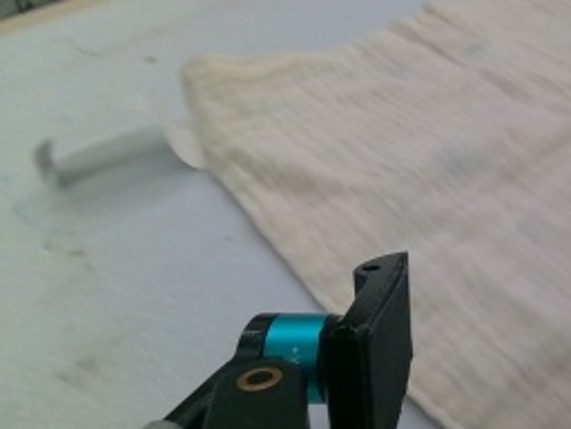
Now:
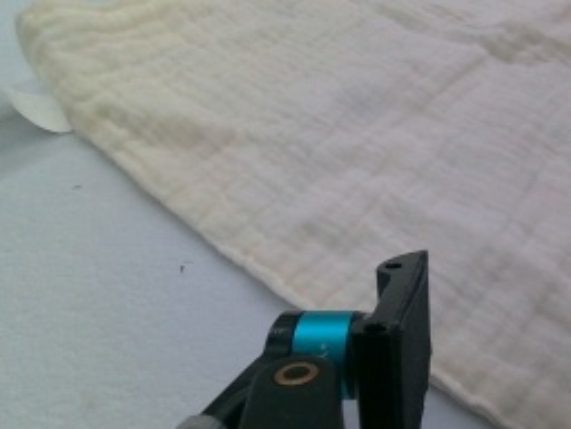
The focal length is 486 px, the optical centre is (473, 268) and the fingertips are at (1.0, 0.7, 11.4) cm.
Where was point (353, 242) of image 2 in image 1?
[433, 307]
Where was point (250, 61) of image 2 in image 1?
[362, 117]
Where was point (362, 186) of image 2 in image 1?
[448, 252]
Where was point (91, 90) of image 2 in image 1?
[225, 135]
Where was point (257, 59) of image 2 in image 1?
[368, 116]
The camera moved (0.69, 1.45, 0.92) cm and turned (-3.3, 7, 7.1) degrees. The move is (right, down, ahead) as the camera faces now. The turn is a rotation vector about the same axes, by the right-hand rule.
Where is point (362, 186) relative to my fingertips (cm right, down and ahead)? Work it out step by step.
In image 1: (448, 252)
Lens distortion: small
With the camera's turn undone = (448, 252) rotated by (3.3, -7, -7.1) degrees = (384, 231)
Disparity in y = 231 - 186 = 45 px
Pixels from centre = 231 - 268 = -37 px
Depth = (focal length · move down - pixels from centre · move ahead) / disparity = (486 · 1.45 - (-37) · 0.92) / 45 = (704.7 - (-34.04)) / 45 = 738.74 / 45 = 16.4 cm
Right of the camera = (x - centre x) · depth / focal length = (362 - 473) · 16.4 / 486 = -3.7 cm
Down from the camera = (y - centre y) · depth / focal length = (186 - 268) · 16.4 / 486 = -2.8 cm
From the fingertips = (right, down, depth) - fingertips = (-3.7, -2.8, 16.4) - (1.0, 0.7, 11.4) = (-4.7, -3.5, 5.0) cm
Between the fingers? no
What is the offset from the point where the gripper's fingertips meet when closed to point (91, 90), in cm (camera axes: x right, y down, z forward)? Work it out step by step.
In image 1: (225, 135)
Lens distortion: small
With the camera's turn undone = (225, 135) rotated by (3.3, -7, -7.1) degrees = (121, 132)
Disparity in y = 132 - 90 = 42 px
Pixels from centre = 132 - 268 = -136 px
Depth = (focal length · move down - pixels from centre · move ahead) / disparity = (486 · 1.45 - (-136) · 0.92) / 42 = (704.7 - (-125.12)) / 42 = 829.82 / 42 = 19.8 cm
Right of the camera ≈ -15.8 cm
Down from the camera ≈ -7.3 cm
From the fingertips = (right, down, depth) - fingertips = (-15.8, -7.3, 19.8) - (1.0, 0.7, 11.4) = (-16.8, -8.0, 8.4) cm
Between the fingers? no
